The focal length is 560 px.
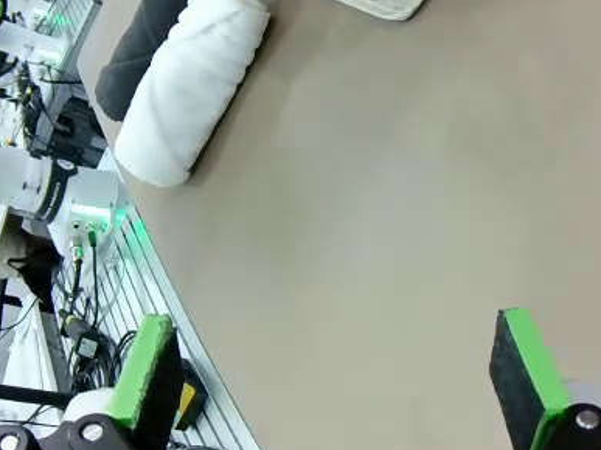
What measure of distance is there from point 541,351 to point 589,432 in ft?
0.09

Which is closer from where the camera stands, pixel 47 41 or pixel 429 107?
pixel 429 107

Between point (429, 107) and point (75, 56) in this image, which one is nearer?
point (429, 107)

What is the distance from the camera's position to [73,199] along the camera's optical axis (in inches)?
40.22

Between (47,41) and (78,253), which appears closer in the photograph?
(78,253)

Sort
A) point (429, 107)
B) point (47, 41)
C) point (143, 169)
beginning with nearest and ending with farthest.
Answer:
point (429, 107) → point (143, 169) → point (47, 41)

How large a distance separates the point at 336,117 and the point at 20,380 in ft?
3.88

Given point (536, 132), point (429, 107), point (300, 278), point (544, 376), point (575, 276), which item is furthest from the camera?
point (300, 278)

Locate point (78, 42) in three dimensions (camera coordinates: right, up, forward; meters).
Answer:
(-0.840, 0.663, 1.926)

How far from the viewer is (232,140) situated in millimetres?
538

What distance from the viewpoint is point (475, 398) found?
29.3 cm

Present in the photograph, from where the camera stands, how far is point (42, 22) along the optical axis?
242.8cm

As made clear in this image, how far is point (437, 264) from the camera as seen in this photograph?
1.090ft

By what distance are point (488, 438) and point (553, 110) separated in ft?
0.61

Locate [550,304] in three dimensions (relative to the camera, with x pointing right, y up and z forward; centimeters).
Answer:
(12.9, -4.3, 27.3)

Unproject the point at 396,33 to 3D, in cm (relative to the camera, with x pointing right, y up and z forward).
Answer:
(7.1, 14.3, 40.0)

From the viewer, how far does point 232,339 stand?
0.47 m

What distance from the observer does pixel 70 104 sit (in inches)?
78.92

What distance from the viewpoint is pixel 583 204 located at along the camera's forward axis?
270 millimetres

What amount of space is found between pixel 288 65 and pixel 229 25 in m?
0.07

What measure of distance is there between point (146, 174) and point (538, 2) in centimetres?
39.0

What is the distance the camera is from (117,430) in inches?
3.89

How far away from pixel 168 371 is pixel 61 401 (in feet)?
2.56
